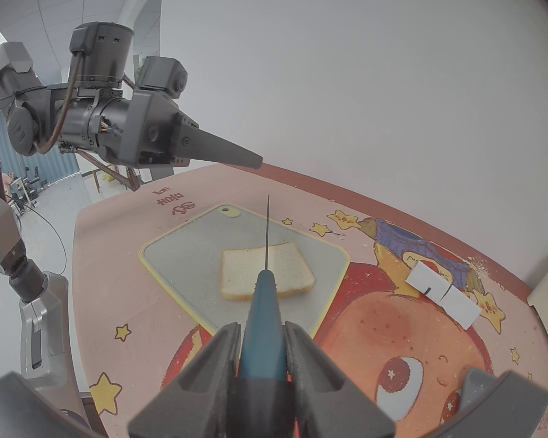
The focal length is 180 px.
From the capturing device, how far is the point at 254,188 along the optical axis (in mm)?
430

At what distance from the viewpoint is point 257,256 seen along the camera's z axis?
0.715 ft

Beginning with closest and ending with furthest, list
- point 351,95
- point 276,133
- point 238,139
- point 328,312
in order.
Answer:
point 328,312 → point 351,95 → point 276,133 → point 238,139

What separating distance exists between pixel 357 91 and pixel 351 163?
177 mm

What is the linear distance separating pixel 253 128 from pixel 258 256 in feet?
1.742

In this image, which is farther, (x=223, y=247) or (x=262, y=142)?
(x=262, y=142)

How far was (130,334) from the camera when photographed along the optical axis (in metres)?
0.125

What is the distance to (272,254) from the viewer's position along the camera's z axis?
0.222 m

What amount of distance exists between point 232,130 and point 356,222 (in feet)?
1.935

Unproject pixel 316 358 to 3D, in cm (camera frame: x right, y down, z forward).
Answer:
(1.8, 5.5, 5.8)

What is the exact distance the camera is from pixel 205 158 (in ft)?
0.446

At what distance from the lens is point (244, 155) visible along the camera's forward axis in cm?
14.7

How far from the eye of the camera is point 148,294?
6.62 inches

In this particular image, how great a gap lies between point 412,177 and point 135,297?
54.0 centimetres

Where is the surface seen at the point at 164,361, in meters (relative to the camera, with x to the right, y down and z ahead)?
(-0.095, 0.126, 0.112)

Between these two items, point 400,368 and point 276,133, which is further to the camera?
point 276,133

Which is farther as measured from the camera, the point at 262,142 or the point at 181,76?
the point at 262,142

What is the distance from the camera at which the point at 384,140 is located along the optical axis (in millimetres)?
357

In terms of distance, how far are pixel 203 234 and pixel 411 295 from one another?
1.010 ft

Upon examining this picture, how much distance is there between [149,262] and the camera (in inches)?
8.17

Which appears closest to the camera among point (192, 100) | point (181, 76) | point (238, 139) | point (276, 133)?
point (181, 76)

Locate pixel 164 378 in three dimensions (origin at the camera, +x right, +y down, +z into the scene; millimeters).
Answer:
(-91, 134, 100)

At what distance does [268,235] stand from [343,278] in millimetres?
126
